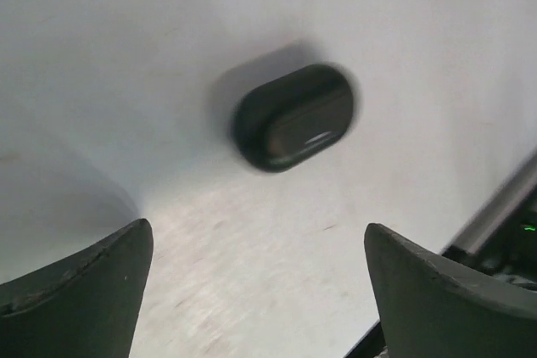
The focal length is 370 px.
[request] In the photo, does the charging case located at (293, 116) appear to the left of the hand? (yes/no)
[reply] No
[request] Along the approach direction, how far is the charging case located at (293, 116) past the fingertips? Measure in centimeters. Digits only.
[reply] 3.8
